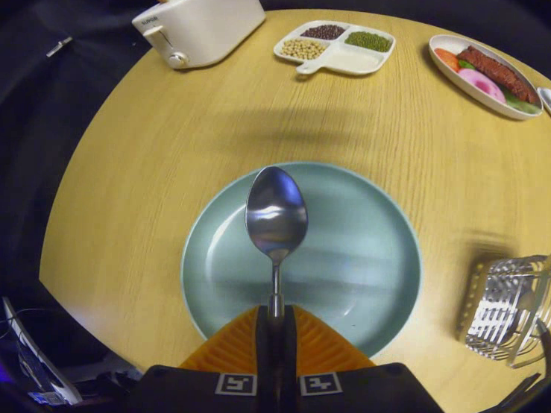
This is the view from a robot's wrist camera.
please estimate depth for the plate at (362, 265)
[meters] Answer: 0.189 m
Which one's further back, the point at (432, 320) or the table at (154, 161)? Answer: The table at (154, 161)
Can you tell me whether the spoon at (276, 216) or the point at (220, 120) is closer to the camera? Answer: The spoon at (276, 216)
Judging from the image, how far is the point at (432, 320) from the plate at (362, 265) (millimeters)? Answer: 93 mm
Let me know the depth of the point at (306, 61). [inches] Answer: 10.5 in
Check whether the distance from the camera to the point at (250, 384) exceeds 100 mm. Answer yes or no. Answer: No
